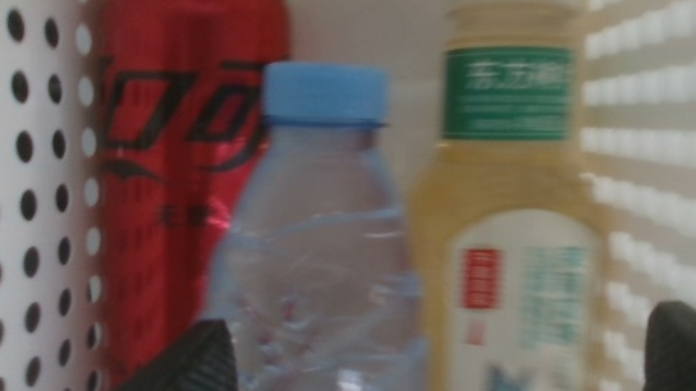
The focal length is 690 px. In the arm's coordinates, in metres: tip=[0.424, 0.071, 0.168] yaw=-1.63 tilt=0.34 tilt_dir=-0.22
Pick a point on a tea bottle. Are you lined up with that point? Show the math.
Tea bottle: at (510, 250)
Where the gripper would land: (426, 291)
Gap right in the picture ≈ 0.024 m
Gap up in the picture ≈ 0.010 m
Picture right, in the arm's axes = (cos(yaw), sin(yaw)) = (cos(-1.63), sin(-1.63)) = (-0.059, -0.998)
Picture up, in the arm's axes = (-sin(yaw), cos(yaw)) = (0.998, -0.059)
Move = gap right · picture right + gap up · picture up = 0.024 · (-0.059, -0.998) + 0.010 · (0.998, -0.059) = (0.009, -0.025) m
Target = tip + move = (0.424, 0.071) + (0.009, -0.025) = (0.433, 0.046) m
Length of the move = √(0.009² + (-0.025)²) = 0.027 m
Lined up (within 0.02 m)? 0.027 ≥ 0.02, so no
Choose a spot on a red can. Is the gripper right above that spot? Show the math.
Red can: at (189, 128)
Where the gripper would land: (426, 291)
Gap right in the picture ≈ -0.069 m
Gap up in the picture ≈ 0.049 m
Picture right, in the arm's axes = (cos(yaw), sin(yaw)) = (cos(-1.63), sin(-1.63)) = (-0.059, -0.998)
Picture up, in the arm's axes = (-sin(yaw), cos(yaw)) = (0.998, -0.059)
Move = gap right · picture right + gap up · picture up = -0.069 · (-0.059, -0.998) + 0.049 · (0.998, -0.059) = (0.053, 0.066) m
Target = tip + move = (0.424, 0.071) + (0.053, 0.066) = (0.477, 0.137) m
Length of the move = √(0.053² + 0.066²) = 0.085 m
Lined up (within 0.02 m)? 0.085 ≥ 0.02, so no
